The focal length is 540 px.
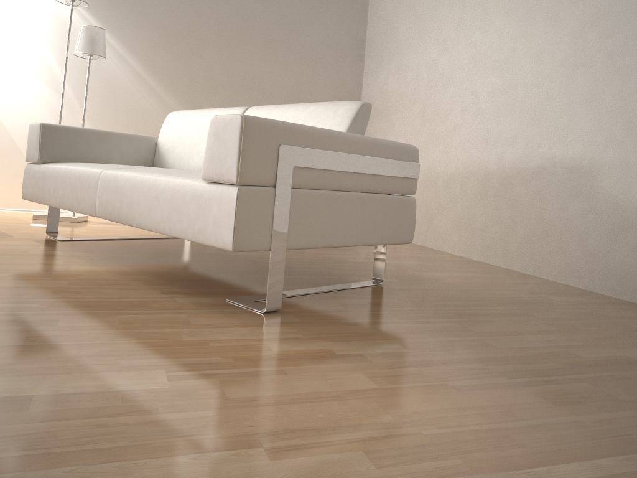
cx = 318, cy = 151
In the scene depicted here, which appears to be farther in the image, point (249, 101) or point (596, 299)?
point (249, 101)

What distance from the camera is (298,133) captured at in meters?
1.69

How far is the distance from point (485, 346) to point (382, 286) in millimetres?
762

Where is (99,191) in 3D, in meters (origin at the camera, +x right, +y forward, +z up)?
(-0.85, 2.12, -0.15)

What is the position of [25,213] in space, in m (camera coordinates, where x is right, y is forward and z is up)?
(-2.06, 3.84, -0.44)

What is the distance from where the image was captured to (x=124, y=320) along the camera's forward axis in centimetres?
143

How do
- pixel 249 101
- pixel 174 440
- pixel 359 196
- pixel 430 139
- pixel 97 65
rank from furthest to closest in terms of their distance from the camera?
pixel 249 101 → pixel 97 65 → pixel 430 139 → pixel 359 196 → pixel 174 440

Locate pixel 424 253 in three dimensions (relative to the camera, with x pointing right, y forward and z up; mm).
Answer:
(668, 3429, -637)

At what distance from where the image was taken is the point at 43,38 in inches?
162

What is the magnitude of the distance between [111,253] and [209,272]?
0.58 metres

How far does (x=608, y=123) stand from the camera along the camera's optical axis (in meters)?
2.49

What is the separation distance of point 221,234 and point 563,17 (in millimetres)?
2187

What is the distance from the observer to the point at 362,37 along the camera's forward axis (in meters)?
5.05

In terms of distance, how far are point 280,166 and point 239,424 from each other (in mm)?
842

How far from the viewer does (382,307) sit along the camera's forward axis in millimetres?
1824

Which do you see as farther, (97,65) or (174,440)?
(97,65)

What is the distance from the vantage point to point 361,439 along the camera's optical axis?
0.87 m

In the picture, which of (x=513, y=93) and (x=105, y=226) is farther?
(x=105, y=226)

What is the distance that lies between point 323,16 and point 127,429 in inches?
173

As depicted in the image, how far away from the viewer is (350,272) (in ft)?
8.06

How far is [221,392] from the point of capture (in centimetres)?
101

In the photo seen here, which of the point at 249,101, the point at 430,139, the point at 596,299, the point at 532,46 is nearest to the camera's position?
the point at 596,299

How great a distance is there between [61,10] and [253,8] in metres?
1.50
